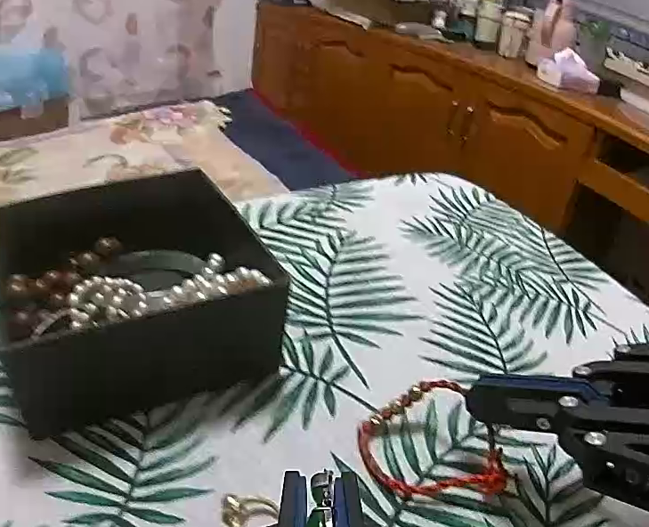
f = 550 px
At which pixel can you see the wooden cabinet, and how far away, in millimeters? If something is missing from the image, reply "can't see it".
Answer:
(456, 104), 1506 millimetres
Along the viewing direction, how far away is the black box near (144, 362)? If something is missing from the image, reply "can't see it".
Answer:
Around 220 millimetres.
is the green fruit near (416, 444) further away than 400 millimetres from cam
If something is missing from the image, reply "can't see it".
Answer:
can't see it
